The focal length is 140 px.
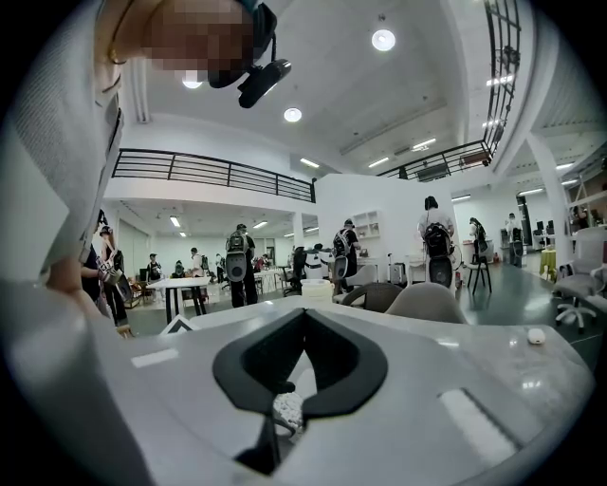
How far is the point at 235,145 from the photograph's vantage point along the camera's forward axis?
12.222ft

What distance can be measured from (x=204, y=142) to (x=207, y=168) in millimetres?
887

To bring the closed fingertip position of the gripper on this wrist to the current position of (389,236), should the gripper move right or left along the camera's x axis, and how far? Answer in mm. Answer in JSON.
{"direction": "right", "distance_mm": 1997}

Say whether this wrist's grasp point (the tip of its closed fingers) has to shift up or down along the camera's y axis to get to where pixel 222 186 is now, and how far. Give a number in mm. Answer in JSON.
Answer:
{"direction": "up", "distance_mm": 1398}

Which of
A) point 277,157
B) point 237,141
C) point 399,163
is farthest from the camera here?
point 399,163

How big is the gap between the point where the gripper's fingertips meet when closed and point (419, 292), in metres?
0.774

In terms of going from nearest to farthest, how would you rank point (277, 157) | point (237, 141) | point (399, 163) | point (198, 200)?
point (198, 200), point (237, 141), point (277, 157), point (399, 163)

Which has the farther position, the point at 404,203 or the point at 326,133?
the point at 326,133

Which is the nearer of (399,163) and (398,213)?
(398,213)

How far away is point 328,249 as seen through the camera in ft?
13.987

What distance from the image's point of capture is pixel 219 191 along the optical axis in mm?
3222

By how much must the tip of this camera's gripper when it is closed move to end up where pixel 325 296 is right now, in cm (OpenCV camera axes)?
(6.0, 11.1, 27.9)

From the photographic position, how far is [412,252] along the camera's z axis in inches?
110.25

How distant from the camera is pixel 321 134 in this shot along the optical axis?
5462 mm

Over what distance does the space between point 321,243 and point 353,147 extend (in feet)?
16.962

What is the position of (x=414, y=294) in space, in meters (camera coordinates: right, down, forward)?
(0.546, 0.284, 0.597)

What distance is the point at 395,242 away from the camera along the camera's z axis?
121.02 inches

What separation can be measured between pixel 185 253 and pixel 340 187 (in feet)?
23.823

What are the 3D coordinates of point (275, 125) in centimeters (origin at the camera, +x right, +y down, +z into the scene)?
(-118.8, -425.8, 452.1)

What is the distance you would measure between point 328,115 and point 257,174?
3659 millimetres

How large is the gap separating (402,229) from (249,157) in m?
4.780

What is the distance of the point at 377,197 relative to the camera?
3.408 m

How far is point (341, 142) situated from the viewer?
603.5cm

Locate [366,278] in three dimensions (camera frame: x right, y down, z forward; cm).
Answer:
(74.1, 49.8, 167.3)

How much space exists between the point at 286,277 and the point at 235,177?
3115mm

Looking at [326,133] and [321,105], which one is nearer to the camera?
[321,105]

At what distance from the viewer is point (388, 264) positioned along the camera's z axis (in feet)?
10.339
